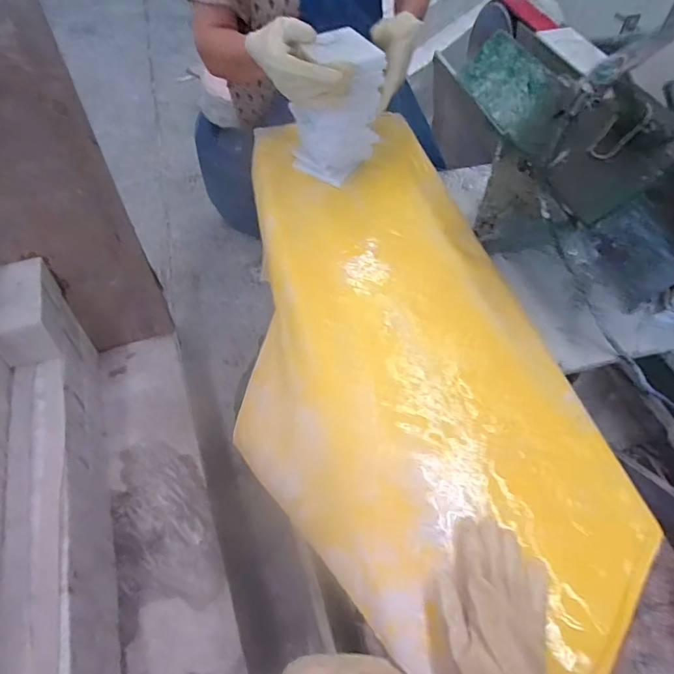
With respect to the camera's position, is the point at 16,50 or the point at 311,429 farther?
the point at 16,50

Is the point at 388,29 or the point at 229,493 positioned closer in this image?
the point at 388,29

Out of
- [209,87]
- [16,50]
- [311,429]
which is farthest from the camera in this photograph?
[209,87]

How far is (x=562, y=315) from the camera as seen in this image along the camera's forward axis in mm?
746

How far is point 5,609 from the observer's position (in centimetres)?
71.8

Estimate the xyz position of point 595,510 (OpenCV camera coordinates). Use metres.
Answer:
(0.285, 0.191, 0.499)

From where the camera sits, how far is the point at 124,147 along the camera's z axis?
2.191 m

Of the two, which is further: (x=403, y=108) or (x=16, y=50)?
(x=403, y=108)

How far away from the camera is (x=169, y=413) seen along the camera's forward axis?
47.19 inches

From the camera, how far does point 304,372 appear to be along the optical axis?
61.7 cm

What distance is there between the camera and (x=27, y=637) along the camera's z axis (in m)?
0.689

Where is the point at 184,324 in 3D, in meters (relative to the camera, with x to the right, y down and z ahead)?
(-0.542, -0.043, 1.614)

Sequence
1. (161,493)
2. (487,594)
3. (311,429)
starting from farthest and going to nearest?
(161,493) → (311,429) → (487,594)

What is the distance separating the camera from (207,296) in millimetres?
1671

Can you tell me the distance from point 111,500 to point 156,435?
18.8 centimetres

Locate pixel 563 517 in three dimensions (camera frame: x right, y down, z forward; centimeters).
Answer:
(25.5, 20.3, 51.1)

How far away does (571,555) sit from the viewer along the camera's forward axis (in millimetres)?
490

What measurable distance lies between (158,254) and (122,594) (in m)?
1.271

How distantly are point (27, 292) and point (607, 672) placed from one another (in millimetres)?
1150

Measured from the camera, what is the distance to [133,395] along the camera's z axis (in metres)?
1.233

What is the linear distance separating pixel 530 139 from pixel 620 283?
329 mm

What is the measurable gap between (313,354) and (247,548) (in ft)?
2.561

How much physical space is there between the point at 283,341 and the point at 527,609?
432 millimetres
